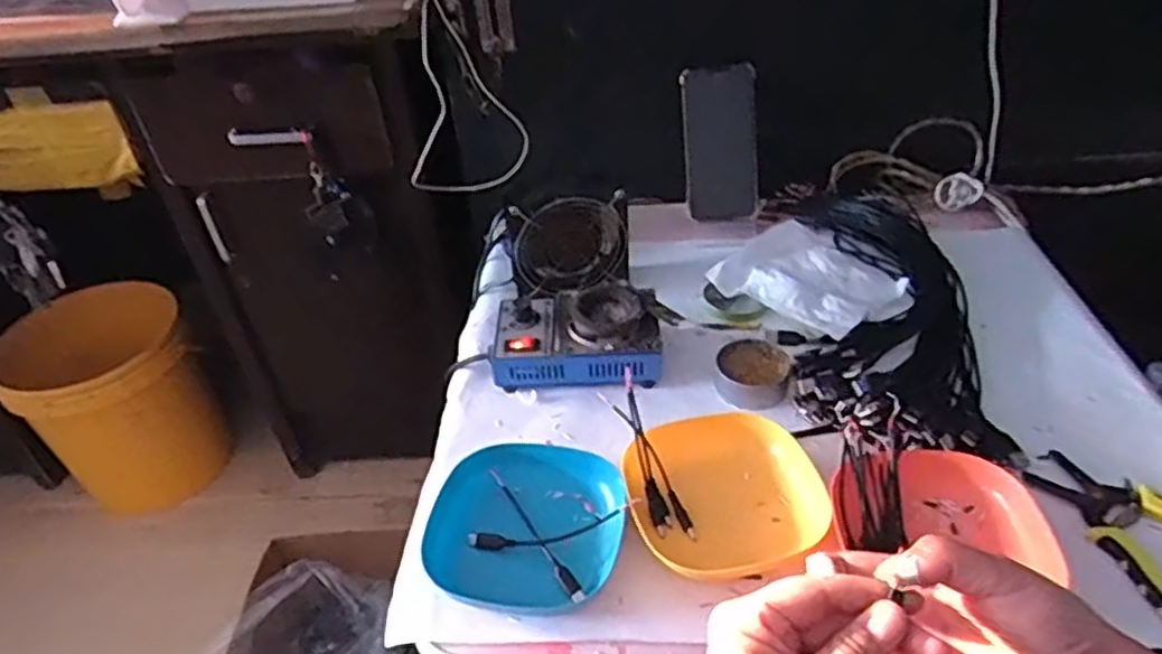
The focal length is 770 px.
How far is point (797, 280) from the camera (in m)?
0.762
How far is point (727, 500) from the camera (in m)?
0.558
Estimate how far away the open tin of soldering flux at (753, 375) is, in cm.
68.0
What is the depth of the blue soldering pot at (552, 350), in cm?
70.9
